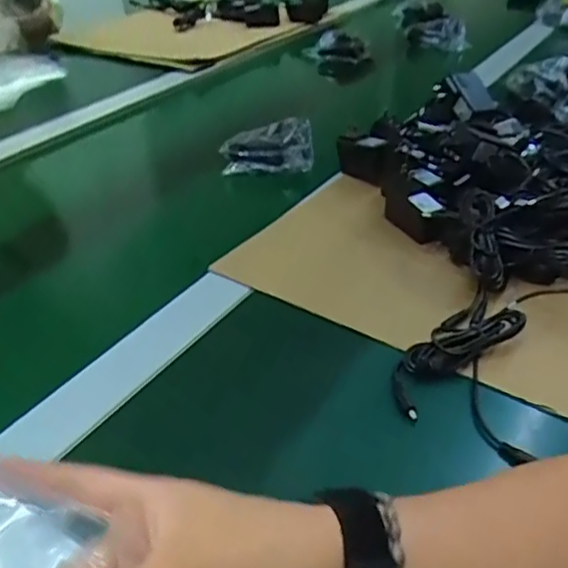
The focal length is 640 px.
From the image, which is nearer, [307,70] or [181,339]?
[181,339]

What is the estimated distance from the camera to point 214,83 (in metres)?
1.604

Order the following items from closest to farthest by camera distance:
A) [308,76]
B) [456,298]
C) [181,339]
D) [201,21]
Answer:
[456,298] < [181,339] < [308,76] < [201,21]

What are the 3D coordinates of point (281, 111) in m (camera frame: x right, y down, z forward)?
(-0.006, -0.399, 1.486)

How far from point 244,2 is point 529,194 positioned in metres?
1.010

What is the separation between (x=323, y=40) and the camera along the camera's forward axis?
1217mm

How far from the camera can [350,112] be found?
125.4cm

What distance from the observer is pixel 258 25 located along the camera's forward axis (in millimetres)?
1389

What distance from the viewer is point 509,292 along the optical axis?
1.755 feet

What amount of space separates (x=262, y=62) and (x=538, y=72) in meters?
0.624

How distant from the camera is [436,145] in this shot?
2.390 feet

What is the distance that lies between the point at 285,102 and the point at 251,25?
0.173 meters

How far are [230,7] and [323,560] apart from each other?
135.7 cm

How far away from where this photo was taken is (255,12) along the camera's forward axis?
1.385m

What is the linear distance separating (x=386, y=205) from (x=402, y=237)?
2.21 inches

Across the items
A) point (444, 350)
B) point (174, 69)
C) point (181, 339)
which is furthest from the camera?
point (174, 69)

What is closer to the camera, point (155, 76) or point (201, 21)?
point (155, 76)

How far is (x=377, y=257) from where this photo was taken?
0.605 metres

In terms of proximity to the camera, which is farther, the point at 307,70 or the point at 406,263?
the point at 307,70

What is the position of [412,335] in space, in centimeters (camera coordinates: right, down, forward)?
(11.2, 4.5, 55.7)

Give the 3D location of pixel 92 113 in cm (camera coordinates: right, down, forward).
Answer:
(-37.4, -33.4, 126.8)

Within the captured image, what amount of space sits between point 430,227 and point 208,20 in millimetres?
990

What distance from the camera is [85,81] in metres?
1.257
